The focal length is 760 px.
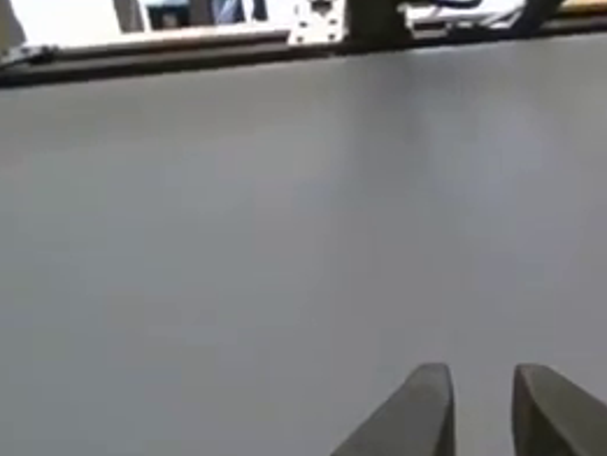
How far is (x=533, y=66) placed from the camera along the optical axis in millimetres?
674

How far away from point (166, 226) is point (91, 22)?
2.132 m

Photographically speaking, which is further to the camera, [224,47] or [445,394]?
[224,47]

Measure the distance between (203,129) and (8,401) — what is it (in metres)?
0.326

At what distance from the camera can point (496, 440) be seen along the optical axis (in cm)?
28.2

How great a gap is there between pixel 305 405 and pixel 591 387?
120mm

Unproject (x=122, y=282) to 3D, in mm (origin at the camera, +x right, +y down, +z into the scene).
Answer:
(-97, 30, 427)

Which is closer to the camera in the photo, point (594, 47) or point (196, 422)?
point (196, 422)

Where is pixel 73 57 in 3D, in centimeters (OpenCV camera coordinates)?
(-22.1, -16.6, 78.5)

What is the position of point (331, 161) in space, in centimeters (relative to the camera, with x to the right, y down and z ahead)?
(2.2, -4.7, 54.5)

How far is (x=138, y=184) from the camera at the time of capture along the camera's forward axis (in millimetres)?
542

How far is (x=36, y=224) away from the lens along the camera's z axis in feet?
1.661

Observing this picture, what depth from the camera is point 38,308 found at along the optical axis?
1.352ft

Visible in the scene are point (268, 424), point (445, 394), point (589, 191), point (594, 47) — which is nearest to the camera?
point (445, 394)

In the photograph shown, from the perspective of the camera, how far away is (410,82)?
0.677m

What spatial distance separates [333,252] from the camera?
0.428 m

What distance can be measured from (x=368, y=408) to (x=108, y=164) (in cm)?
34.4

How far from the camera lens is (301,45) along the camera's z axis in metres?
0.753

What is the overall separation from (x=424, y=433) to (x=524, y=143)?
1.599 feet

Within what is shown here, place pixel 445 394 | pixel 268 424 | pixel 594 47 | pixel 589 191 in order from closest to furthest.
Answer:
pixel 445 394
pixel 268 424
pixel 589 191
pixel 594 47

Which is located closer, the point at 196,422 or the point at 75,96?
the point at 196,422

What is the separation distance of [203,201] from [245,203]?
0.097 feet

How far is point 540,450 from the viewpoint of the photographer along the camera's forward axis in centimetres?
8.4
